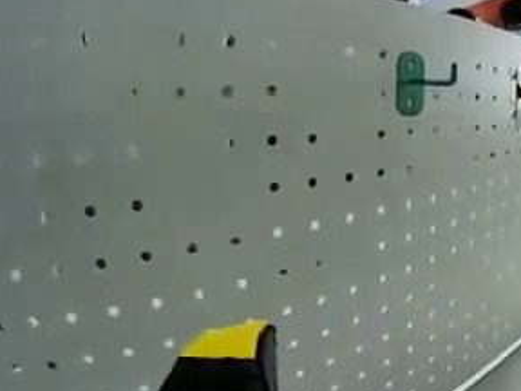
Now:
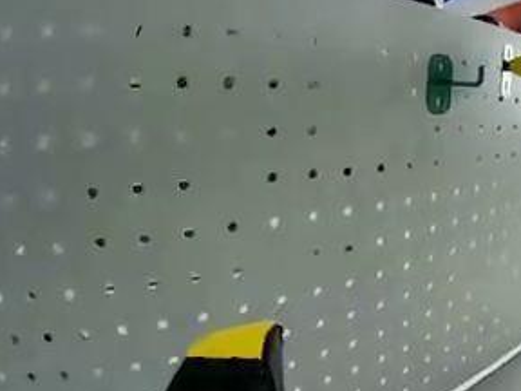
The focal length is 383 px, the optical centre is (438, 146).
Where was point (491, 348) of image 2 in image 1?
[477, 355]
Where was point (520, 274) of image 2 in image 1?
[504, 278]
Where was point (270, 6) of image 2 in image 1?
[224, 5]
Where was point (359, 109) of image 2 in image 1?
[324, 114]
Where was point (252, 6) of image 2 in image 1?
[205, 6]
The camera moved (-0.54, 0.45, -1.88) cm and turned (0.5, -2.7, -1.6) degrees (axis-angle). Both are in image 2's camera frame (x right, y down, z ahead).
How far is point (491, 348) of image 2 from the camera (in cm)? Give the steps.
Match in image 1: (477, 355)
Lens distortion: too large to triangulate
Depth ≈ 38.3 cm
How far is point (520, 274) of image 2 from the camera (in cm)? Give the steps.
Match in image 1: (504, 278)
Lens distortion: too large to triangulate
Depth ≈ 40.2 cm
